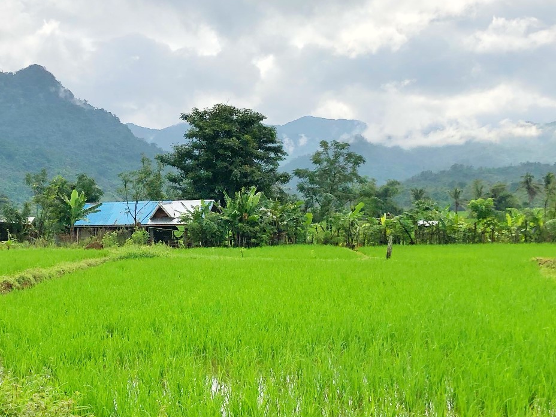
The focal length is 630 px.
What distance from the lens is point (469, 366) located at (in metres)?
5.51

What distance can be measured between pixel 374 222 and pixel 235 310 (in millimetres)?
22800

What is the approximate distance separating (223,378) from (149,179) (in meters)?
37.1

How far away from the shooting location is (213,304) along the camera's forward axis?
8809 mm

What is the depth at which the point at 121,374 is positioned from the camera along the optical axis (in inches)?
197

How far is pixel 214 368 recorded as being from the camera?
5.74 metres

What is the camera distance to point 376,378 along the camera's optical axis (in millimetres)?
5208

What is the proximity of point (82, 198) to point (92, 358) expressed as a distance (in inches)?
937

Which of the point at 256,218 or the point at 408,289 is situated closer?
the point at 408,289

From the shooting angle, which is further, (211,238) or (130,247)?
(211,238)

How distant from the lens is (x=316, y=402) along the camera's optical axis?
4642 mm

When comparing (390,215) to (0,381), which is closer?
(0,381)

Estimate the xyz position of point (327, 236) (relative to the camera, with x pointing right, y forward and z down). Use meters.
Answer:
(2.25, 31.04, 1.42)

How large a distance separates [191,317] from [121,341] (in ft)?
4.90

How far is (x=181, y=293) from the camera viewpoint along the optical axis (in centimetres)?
993

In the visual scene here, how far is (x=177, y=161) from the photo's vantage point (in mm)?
39069

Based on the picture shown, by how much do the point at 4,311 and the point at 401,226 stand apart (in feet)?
79.8

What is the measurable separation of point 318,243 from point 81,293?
21.7 metres

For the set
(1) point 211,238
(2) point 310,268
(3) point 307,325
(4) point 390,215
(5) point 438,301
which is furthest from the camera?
(4) point 390,215

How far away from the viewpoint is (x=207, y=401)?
14.3 feet

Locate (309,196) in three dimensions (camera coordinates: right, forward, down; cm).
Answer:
(222, 4958, -88)

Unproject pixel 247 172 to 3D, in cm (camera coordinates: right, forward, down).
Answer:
(-196, 3829, -210)

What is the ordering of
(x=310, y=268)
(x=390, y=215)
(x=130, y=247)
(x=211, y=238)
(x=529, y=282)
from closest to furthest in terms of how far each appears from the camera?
(x=529, y=282)
(x=310, y=268)
(x=130, y=247)
(x=211, y=238)
(x=390, y=215)
